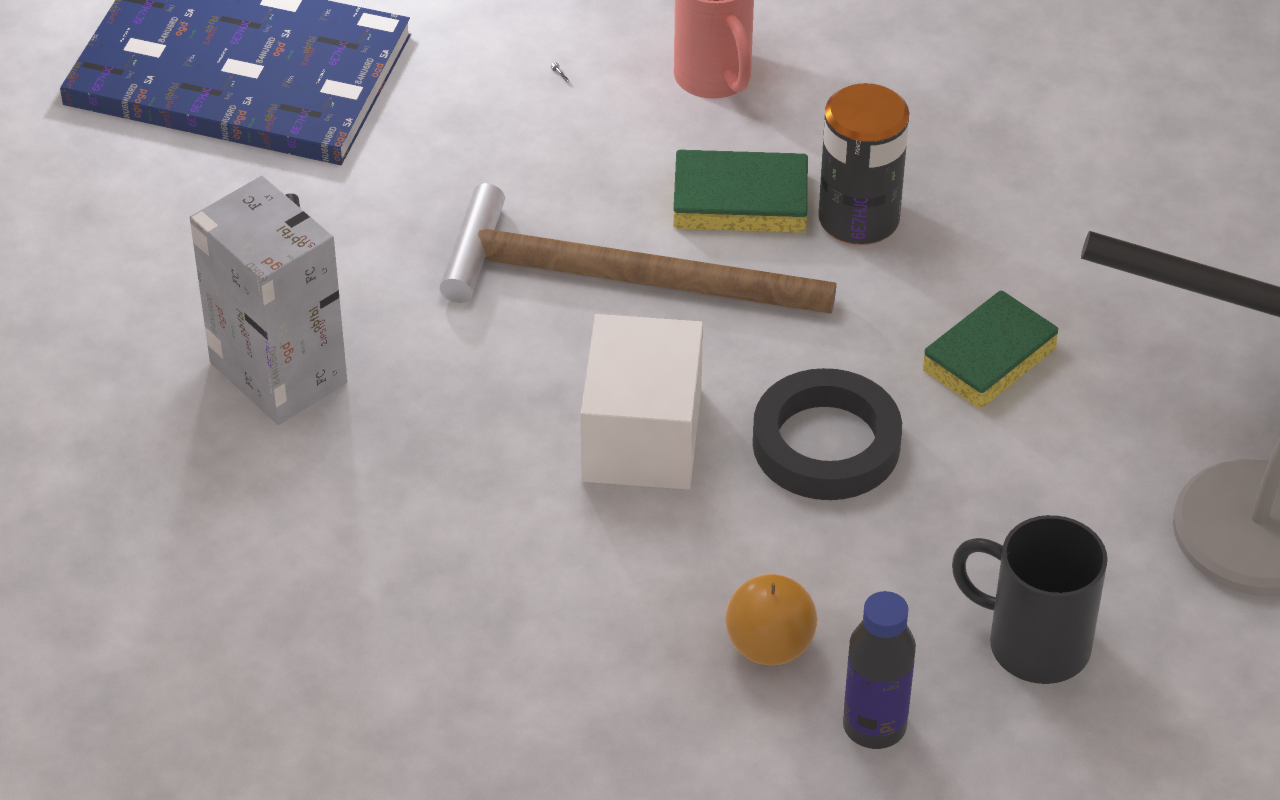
The bottle at (879,673) and the book at (242,70) sit about 0.85 m from each other.
Measured in 3D, the distance from the surface at (568,259) to the box at (270,299) is 0.29 m.
Looking through the camera, the bottle at (879,673) is about 2.17 m away.
